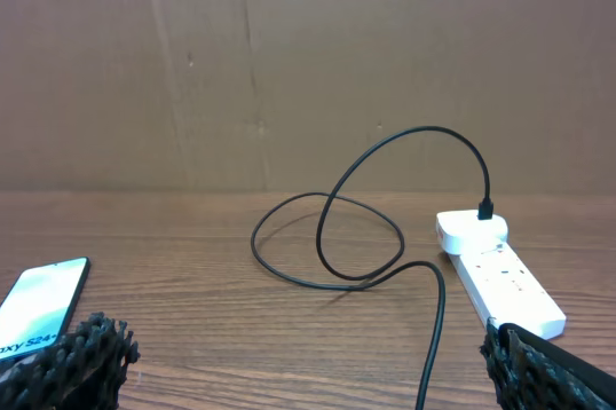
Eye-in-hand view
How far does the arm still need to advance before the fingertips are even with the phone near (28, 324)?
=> 8.2in more.
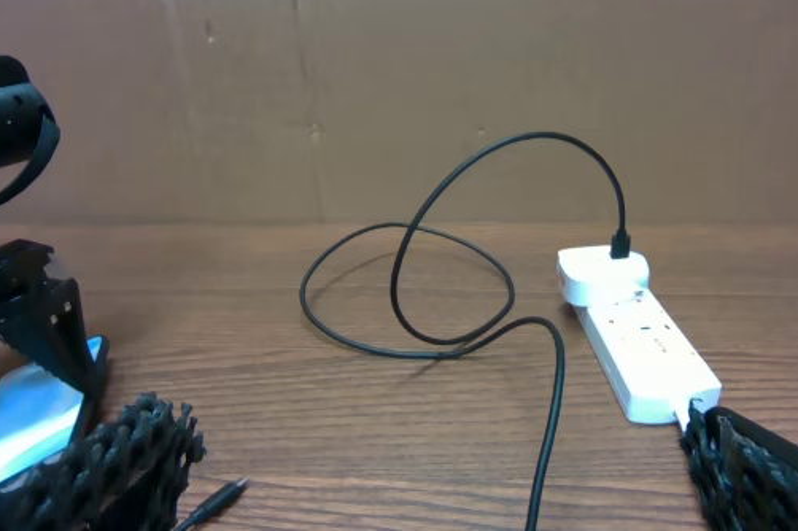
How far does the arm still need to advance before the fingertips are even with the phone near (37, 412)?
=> 7.2in more.
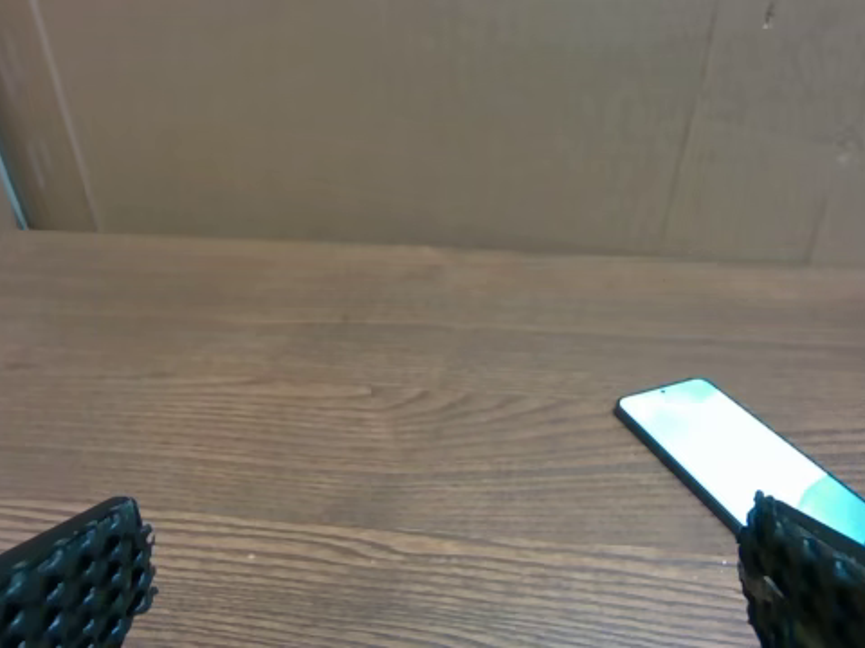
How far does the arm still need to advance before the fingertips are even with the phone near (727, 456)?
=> 7.8in more.
